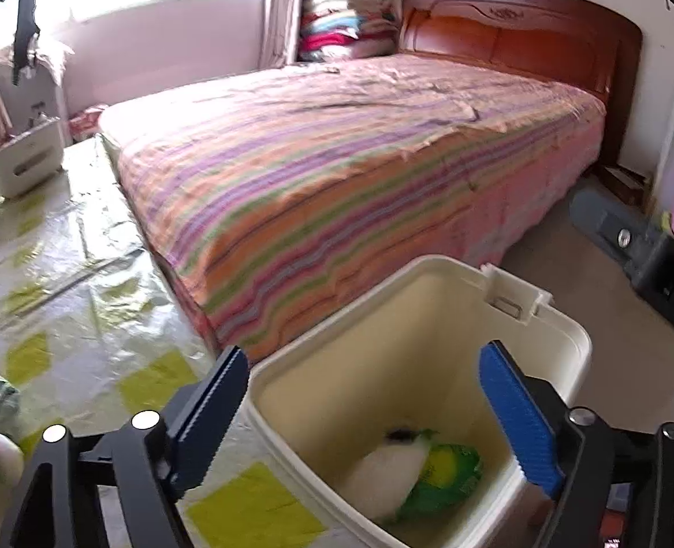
- What distance separates the point at (570, 50) from the cream plastic waste bin located at (565, 345)? (Unit: millimeters)
- about 1958 mm
- Is the point at (632, 91) further away from the camera than the cream plastic waste bin located at (565, 345)?
- yes
- How far from the point at (382, 396) is the point at (373, 232)? (Unit: millimeters)
- about 240 mm
- Find the distance between the point at (332, 510) and the camera. (Unit: millimeters)
- about 147 mm
- is the point at (373, 232) further away than 800 mm from cam
- no
- depth from camera for the point at (234, 274)
(Unit: millimeters)
- about 348 mm
- Along the viewing direction, how far away is the point at (382, 396)? (Unit: millimeters)
- about 311 mm
- Camera-to-point at (570, 50) range? (Unit: millimeters)
- about 1303 mm
